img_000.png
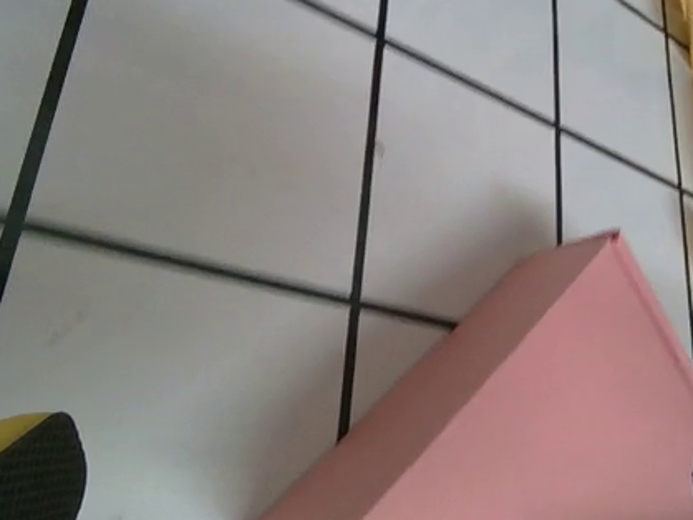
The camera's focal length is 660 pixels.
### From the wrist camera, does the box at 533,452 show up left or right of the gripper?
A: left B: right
B

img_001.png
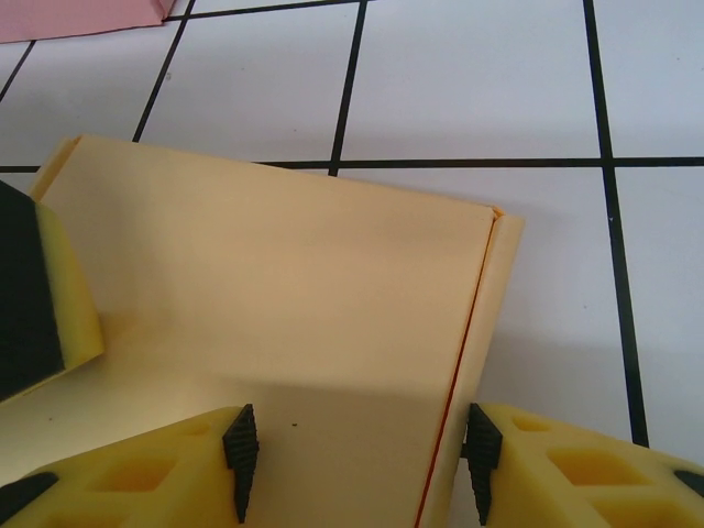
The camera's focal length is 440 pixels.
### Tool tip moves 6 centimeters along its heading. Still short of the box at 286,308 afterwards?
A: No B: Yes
A

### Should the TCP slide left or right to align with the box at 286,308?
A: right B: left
B

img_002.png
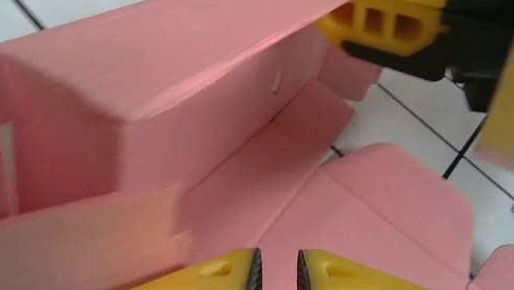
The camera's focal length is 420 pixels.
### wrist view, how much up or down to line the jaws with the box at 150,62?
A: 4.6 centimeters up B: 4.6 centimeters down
A

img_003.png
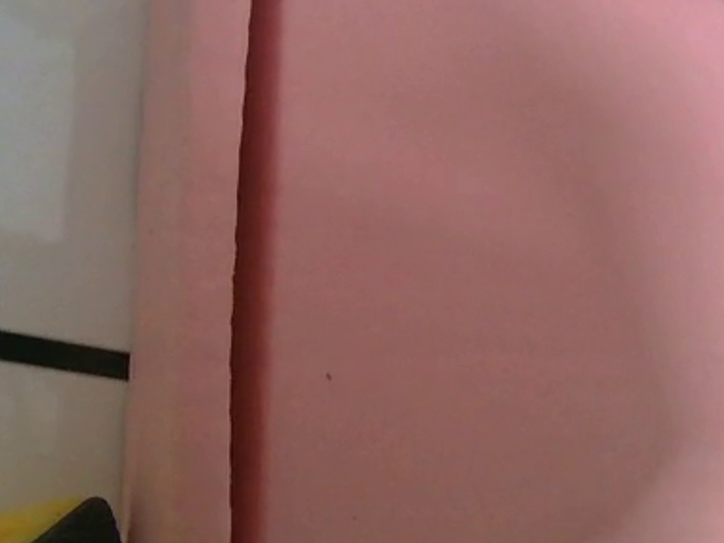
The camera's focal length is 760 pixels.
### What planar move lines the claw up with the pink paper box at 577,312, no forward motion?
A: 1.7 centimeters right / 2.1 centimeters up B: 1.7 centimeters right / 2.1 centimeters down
A

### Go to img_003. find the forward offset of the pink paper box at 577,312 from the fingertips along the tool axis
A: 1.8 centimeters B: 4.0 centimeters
A

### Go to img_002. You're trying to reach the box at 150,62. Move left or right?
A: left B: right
A

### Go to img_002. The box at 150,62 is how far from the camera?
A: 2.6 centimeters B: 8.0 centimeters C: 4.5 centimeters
B

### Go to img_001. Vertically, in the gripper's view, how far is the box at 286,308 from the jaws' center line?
1.4 centimeters up

